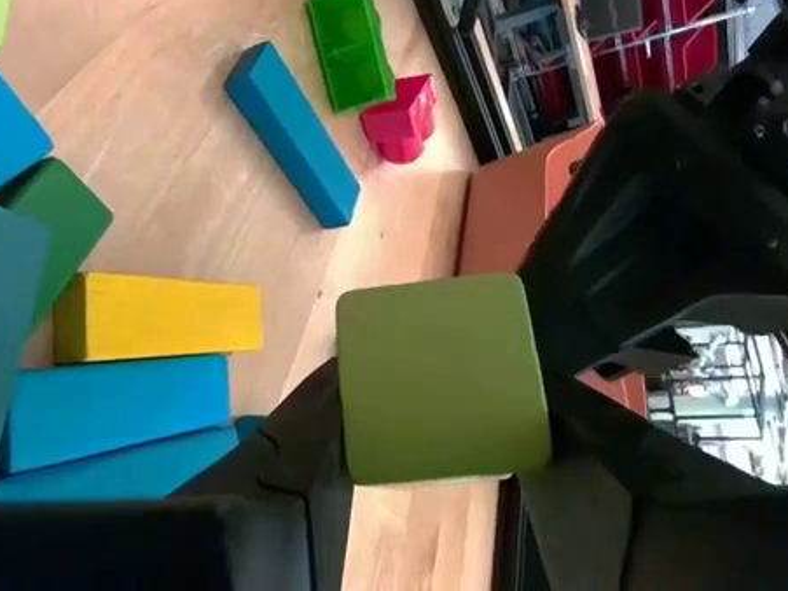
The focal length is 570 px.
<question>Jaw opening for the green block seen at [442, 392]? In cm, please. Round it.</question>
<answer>3 centimetres.</answer>
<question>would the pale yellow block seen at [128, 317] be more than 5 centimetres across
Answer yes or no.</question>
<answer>No.</answer>
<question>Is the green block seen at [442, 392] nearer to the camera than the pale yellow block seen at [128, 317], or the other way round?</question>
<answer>The green block.</answer>
